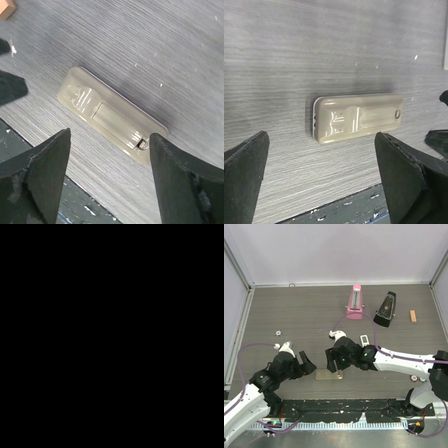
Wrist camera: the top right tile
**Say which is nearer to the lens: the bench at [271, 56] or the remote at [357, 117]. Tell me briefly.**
The bench is in front.

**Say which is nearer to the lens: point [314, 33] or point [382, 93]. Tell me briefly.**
Point [314, 33] is in front.

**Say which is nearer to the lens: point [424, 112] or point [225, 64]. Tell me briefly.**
Point [225, 64] is in front.

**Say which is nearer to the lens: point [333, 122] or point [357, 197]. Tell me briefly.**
Point [333, 122] is in front.

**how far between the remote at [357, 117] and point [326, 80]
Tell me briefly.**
Around 53 mm.

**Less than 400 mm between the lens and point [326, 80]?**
Yes

